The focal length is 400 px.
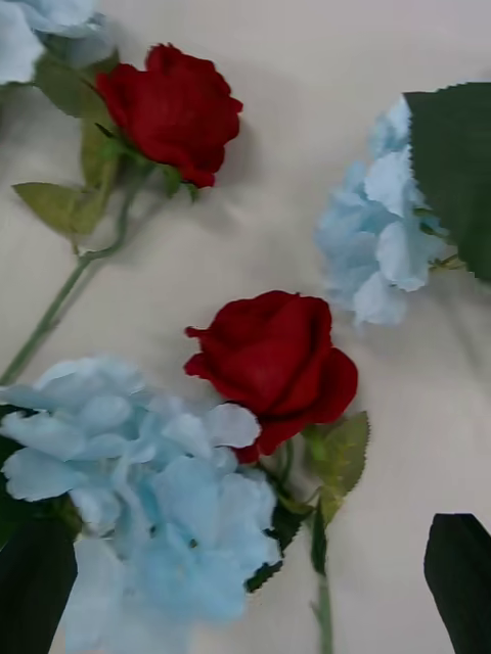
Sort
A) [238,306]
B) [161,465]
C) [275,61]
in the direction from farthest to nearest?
[275,61]
[238,306]
[161,465]

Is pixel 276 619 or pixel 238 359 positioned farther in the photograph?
pixel 276 619

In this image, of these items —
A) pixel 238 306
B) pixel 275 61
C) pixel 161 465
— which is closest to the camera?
pixel 161 465

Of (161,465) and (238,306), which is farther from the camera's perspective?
(238,306)

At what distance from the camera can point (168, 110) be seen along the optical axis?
0.721 feet

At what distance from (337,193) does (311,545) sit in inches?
8.55

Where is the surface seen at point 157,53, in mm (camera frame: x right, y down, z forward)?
(-46, -152, 220)

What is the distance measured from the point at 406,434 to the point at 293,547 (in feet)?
0.328

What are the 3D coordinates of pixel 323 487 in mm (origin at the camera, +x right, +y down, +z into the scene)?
(49, 94, 236)

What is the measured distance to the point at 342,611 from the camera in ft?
0.796

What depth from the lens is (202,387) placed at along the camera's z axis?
0.269 meters

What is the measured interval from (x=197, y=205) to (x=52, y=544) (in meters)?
0.229

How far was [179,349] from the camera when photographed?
27.3 cm

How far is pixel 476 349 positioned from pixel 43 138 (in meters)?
0.338

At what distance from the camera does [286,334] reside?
7.81 inches

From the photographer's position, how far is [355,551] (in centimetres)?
24.3

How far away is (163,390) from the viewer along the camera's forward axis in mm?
273

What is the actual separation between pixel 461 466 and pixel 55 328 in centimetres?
28.4

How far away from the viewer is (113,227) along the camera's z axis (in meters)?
0.288

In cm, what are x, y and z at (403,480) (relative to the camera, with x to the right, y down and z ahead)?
(9.8, 9.2, 24.0)

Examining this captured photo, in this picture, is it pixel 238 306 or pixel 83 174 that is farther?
pixel 83 174

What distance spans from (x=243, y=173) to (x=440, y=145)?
13.4 cm

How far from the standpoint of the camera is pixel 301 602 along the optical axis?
24.8cm
